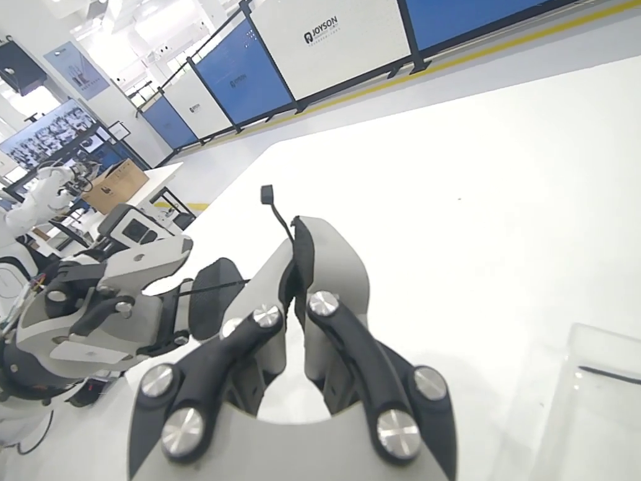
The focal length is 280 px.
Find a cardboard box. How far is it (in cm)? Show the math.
Pixel: (113, 187)
Edges: (93, 207), (135, 164)
Size in the image = sqrt((135 - 93)^2 + (207 - 164)^2) = 60 px
Physical size: about 33.9 cm
Depth = focal length * physical size / size in the image = 280 * 33.9 / 60 = 158.2 cm
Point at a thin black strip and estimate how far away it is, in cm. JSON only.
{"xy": [586, 369], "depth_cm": 15.4}
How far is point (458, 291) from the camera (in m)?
0.224
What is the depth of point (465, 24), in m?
1.782
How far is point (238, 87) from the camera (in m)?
3.088
